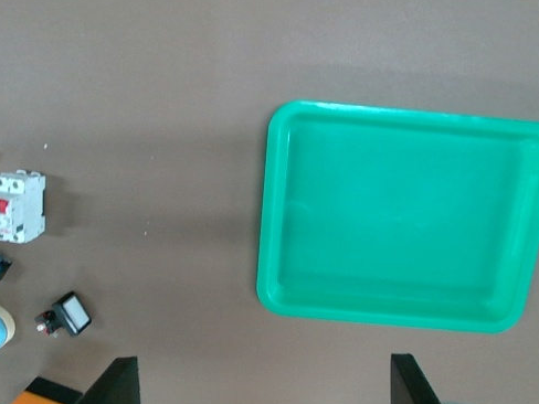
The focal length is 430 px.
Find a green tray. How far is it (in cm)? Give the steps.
Location: (404, 215)
Edge pixels: (398, 324), (417, 111)
Apparent size = √((417 − 398)² + (324 − 111)²) = 214 px
Physical size ≈ 26.1 cm
Distance = focal length × physical size / apparent size = 430 × 26.1 / 214 = 52.4 cm
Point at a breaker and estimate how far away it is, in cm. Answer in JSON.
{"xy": [11, 215], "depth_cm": 47.1}
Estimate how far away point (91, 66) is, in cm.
49.3
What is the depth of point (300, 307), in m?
0.536
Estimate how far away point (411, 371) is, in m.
0.132
